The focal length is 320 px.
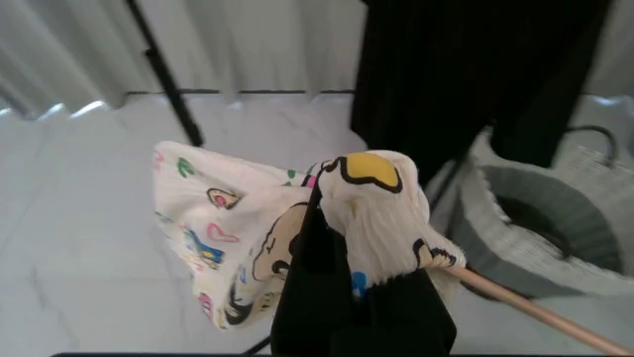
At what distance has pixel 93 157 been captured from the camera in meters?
1.380

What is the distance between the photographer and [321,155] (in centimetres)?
141.0

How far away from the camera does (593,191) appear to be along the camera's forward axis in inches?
34.84

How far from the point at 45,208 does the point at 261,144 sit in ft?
2.906

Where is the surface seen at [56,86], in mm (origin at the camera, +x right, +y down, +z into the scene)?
(-1132, -414, 1398)

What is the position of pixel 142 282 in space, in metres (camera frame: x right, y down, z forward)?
(-0.600, 0.353, 1.113)

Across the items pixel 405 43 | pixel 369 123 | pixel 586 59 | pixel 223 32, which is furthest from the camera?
pixel 223 32

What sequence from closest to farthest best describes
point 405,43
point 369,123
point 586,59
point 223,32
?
point 586,59 → point 405,43 → point 369,123 → point 223,32

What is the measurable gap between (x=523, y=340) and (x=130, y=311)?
1.279 m

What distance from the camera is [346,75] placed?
1492mm

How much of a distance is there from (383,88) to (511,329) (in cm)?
87.9

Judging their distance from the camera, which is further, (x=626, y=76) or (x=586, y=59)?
(x=626, y=76)

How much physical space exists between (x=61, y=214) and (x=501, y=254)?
1.525 meters

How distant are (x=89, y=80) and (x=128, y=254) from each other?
2.588ft

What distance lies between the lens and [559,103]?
45.3 cm

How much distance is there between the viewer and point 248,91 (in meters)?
1.593

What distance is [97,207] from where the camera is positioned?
125.9cm

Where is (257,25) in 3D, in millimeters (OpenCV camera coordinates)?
(-223, -605, 1246)

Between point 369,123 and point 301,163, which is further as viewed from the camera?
point 301,163

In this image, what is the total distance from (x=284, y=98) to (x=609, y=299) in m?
1.481

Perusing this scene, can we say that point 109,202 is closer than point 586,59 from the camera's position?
No

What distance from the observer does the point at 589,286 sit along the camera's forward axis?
74.8cm

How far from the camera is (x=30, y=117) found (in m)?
1.471
